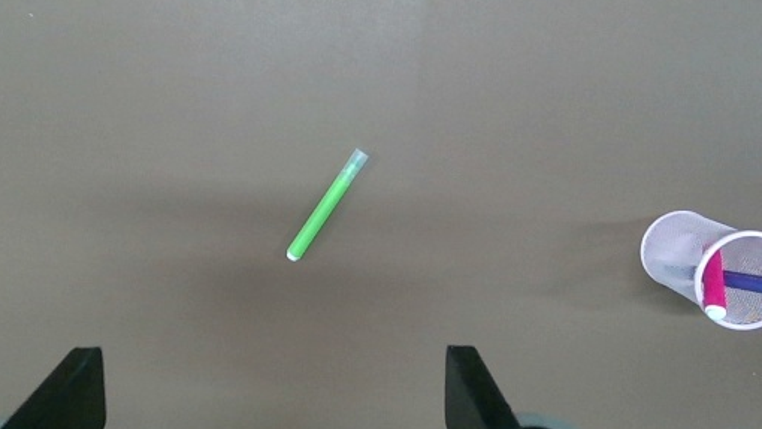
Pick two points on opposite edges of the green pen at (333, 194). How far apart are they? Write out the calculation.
Physical size ≈ 13.2 cm
Endpoints: (289, 259), (363, 152)
Apparent size = √((363 − 289)² + (259 − 152)²) = 130 px
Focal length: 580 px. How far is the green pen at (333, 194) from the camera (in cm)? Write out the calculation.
Distance from the camera = focal length × physical size / apparent size = 580 × 13.2 / 130 = 58.9 cm
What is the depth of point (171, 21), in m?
0.567
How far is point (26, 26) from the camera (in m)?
0.567
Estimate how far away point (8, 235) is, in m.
0.594
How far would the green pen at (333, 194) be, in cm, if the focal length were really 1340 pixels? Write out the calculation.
Distance from the camera = focal length × physical size / apparent size = 1340 × 13.2 / 130 = 136.1 cm
